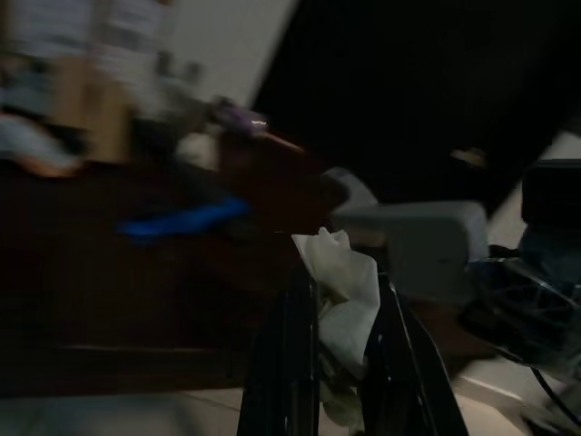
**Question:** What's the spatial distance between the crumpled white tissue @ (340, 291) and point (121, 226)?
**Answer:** 31.1 cm or so.

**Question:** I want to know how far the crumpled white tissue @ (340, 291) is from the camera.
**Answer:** Depth: 8.7 cm.

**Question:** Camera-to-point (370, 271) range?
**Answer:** Its depth is about 8.9 cm.

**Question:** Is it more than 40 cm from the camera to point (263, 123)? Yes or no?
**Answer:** yes

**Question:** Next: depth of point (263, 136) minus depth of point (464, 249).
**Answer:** I'd say 71.5 cm.

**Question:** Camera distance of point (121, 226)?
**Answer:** Roughly 34.4 cm from the viewpoint.

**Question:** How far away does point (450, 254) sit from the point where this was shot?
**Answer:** 16.9 cm or so.

